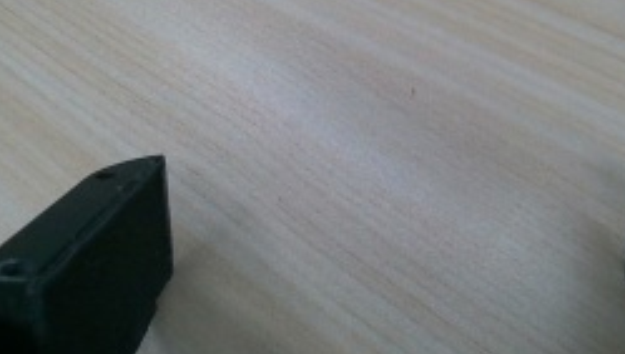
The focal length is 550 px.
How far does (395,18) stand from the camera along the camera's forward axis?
0.127 meters

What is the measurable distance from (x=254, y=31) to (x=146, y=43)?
2.5 cm

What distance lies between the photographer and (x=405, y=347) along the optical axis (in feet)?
0.317

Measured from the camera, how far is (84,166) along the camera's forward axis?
11.5 cm

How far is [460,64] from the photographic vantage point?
121 mm

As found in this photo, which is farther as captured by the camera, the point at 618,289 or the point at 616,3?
the point at 616,3

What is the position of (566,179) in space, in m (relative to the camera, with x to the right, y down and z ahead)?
(0.052, 0.001, 0.108)

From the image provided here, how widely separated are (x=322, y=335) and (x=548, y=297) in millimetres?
42

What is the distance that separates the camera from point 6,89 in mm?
124

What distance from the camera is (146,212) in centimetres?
7.8

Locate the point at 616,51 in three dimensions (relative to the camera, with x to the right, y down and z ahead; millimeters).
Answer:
(70, -29, 120)

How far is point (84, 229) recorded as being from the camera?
6.5cm

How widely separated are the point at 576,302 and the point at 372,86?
59 mm

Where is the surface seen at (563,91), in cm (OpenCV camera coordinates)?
(5.6, -1.9, 11.6)

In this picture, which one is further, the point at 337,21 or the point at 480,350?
the point at 337,21

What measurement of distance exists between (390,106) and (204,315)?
0.056 metres

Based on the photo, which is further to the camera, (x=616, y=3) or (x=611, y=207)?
(x=616, y=3)

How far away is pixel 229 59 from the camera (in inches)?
4.89

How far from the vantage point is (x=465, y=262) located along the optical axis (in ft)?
0.335

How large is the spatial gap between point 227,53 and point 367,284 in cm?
6.1
